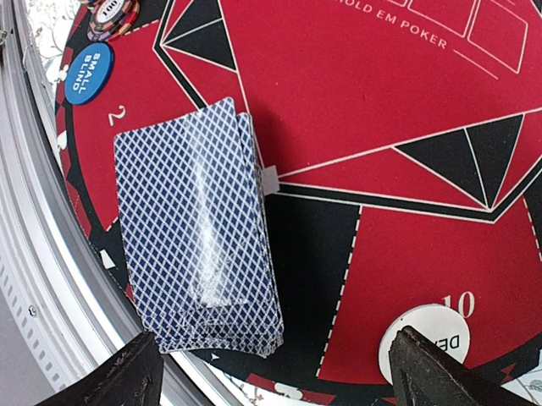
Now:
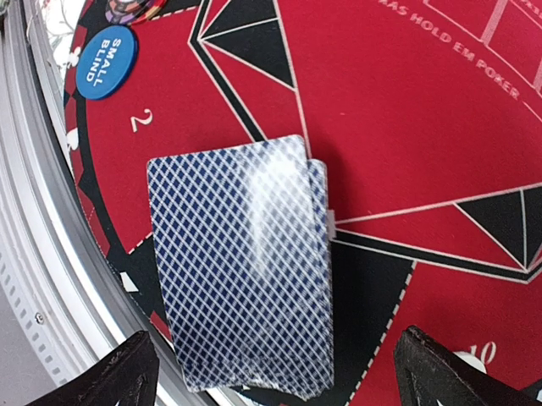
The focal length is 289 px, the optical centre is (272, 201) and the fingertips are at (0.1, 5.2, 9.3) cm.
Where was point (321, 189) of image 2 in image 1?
[248, 135]
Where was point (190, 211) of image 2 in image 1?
[147, 172]
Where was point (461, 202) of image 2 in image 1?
[400, 145]
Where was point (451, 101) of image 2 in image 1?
[377, 58]
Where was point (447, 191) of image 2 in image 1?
[383, 136]
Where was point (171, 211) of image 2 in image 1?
[132, 174]
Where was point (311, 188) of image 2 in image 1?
[240, 136]
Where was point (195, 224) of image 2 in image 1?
[151, 182]
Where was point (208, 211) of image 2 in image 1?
[162, 171]
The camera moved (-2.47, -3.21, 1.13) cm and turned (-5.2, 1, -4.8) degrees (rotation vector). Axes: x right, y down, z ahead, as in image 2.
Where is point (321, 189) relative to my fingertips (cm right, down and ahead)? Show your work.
In image 1: (248, 135)
Lens distortion: small
With the camera's turn undone = (248, 135) rotated by (5.2, -1, 4.8) degrees = (249, 105)
Parallax in y = 105 − 189 = -84 px
Pixels from centre = 105 − 201 = -96 px
Depth = (focal length × move down − pixels from centre × move ahead) ÷ parallax = (289 × (-3.21) − (-96) × 1.13) ÷ (-84) = (-927.69 − (-108.48)) ÷ (-84) = -819.21 ÷ (-84) = 9.8 cm
Right of the camera = (x − centre x) × depth ÷ focal length = (321 − 272) × 9.8 ÷ 289 = 1.7 cm
Down from the camera = (y − centre y) × depth ÷ focal length = (189 − 201) × 9.8 ÷ 289 = -0.4 cm
Offset = (right, down, depth) − fingertips = (1.7, -0.4, 9.8) − (0.1, 5.2, 9.3) = (1.6, -5.6, 0.5) cm
Would closing now pinch that exact spot? no
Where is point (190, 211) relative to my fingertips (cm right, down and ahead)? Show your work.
In image 1: (147, 172)
Lens distortion: small
With the camera's turn undone = (147, 172) rotated by (5.2, -1, 4.8) degrees = (143, 134)
Parallax in y = 134 − 211 = -77 px
Pixels from centre = 134 − 201 = -67 px
Depth = (focal length × move down − pixels from centre × move ahead) ÷ parallax = (289 × (-3.21) − (-67) × 1.13) ÷ (-77) = (-927.69 − (-75.71)) ÷ (-77) = -851.98 ÷ (-77) = 11.1 cm
Right of the camera ≈ -3.3 cm
Down from the camera ≈ 0.4 cm
Offset = (right, down, depth) − fingertips = (-3.3, 0.4, 11.1) − (0.1, 5.2, 9.3) = (-3.4, -4.8, 1.8) cm
Would closing now pinch that exact spot? no
